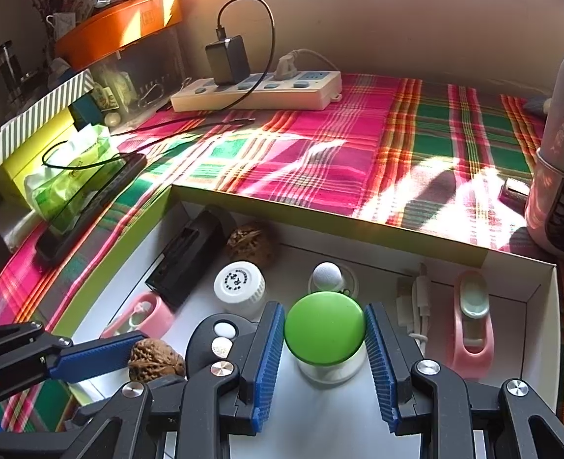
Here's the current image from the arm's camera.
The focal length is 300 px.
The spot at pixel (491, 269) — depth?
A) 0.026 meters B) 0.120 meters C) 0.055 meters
B) 0.120 meters
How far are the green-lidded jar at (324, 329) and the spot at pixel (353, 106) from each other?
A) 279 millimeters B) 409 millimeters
A) 279 millimeters
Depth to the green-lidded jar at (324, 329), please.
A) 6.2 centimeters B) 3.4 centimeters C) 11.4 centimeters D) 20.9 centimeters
C) 11.4 centimeters
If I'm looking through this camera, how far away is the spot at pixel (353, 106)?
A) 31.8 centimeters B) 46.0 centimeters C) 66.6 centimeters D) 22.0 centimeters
A) 31.8 centimeters
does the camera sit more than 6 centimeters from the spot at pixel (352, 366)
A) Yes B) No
A) Yes
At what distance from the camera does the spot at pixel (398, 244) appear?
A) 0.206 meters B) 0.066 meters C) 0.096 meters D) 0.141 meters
D) 0.141 meters
